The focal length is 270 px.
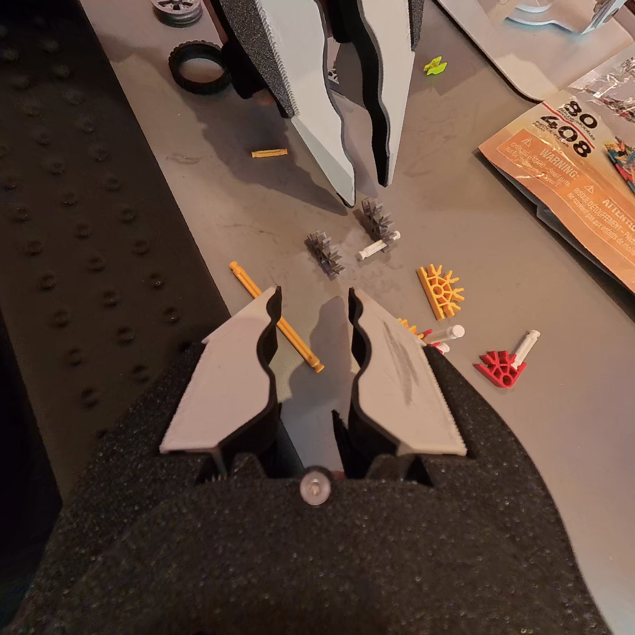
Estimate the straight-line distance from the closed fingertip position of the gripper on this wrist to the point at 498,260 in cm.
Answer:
14.2

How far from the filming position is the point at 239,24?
105 millimetres

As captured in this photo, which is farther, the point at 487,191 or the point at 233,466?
the point at 487,191

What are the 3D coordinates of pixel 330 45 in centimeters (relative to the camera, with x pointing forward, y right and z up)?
(23.2, 1.1, 23.7)

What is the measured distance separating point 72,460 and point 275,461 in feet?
0.298

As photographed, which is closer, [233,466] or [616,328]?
[233,466]

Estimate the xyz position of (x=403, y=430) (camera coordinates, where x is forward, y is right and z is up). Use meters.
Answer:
(0.066, 0.021, -0.028)

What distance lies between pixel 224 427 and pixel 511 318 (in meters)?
0.200

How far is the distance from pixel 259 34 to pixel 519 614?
0.593 ft

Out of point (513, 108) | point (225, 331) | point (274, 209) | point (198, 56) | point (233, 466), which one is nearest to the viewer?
point (233, 466)

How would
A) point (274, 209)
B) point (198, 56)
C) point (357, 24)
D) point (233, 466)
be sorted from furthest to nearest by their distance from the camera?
1. point (198, 56)
2. point (274, 209)
3. point (357, 24)
4. point (233, 466)

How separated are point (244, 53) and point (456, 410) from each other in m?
0.157

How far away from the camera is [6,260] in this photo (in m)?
0.138

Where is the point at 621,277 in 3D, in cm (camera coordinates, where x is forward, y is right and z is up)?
(18.7, 21.4, 2.8)

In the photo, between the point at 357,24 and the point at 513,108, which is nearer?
the point at 357,24

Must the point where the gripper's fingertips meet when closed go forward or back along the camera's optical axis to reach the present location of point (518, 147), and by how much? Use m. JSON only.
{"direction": "forward", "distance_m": 0.058}

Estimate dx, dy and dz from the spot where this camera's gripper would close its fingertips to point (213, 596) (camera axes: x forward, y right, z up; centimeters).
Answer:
(-11.4, -1.6, -5.6)

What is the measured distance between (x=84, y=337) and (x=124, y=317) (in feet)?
0.066

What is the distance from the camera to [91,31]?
0.184 m

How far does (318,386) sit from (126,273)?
0.406ft

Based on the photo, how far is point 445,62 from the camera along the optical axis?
23.8 cm

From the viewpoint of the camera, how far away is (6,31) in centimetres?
16.9

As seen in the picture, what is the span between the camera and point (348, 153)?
20.3 centimetres

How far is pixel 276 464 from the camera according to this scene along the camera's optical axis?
0.435 feet

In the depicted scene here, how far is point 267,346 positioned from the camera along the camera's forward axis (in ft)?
0.327

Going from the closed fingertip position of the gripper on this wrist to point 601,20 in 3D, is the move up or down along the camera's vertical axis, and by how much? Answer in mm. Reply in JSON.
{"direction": "up", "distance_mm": 255}

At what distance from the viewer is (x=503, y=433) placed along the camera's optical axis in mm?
66
